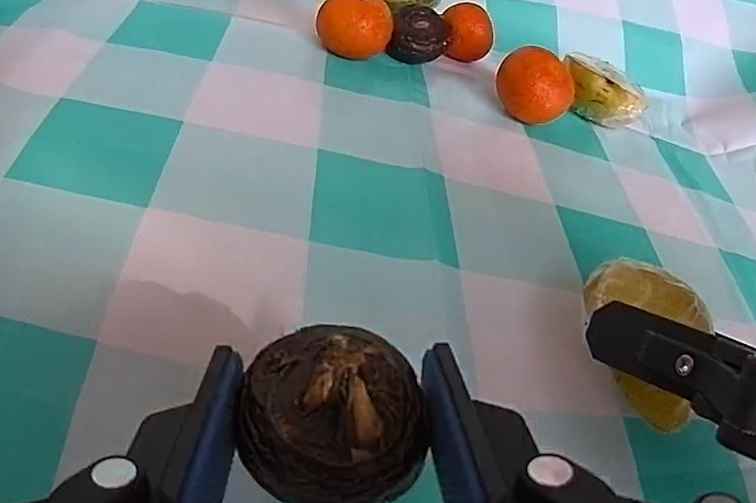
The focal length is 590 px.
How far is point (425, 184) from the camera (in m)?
0.246
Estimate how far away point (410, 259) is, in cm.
20.9
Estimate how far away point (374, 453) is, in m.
0.095
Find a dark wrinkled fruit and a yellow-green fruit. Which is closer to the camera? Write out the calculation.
Dark wrinkled fruit: pixel (329, 410), depth ≈ 9.8 cm
Yellow-green fruit: pixel (646, 286), depth ≈ 16.8 cm
Compare the depths: 9.8 < 16.8
Closer to the camera: dark wrinkled fruit
